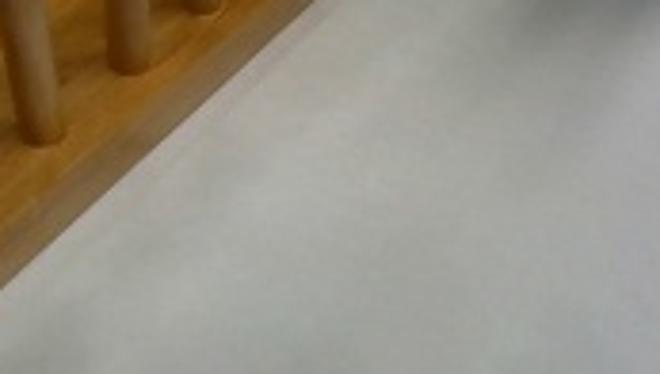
Check: point (127, 185) nearer than 11 inches to camera? Write 1 for yes and 0 for no.
Answer: 1
Tell me how far into the scene point (192, 185) sits, measured from the camera.
Answer: 7.4 inches
Point (364, 1) — depth?
Answer: 9.8 inches
Looking at this photo, is point (368, 74) or point (97, 272) farther from where the picture was taken?
Answer: point (368, 74)
Which is nearer to us in this shot, point (478, 177) or point (631, 89)?
Answer: point (478, 177)
